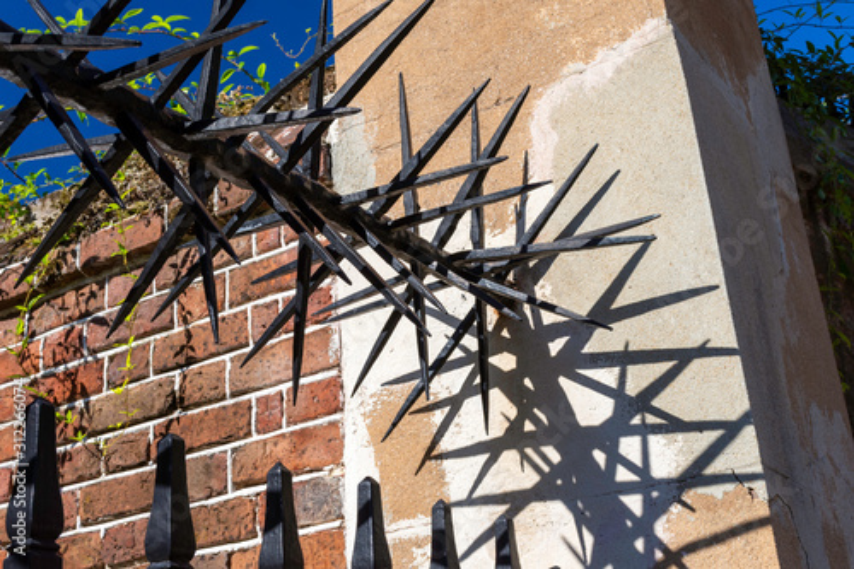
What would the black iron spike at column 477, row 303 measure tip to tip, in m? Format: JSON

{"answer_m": 0.52}

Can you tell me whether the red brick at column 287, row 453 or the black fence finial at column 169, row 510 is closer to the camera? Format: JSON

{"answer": "black fence finial"}

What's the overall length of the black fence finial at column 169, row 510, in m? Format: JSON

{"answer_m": 0.16}

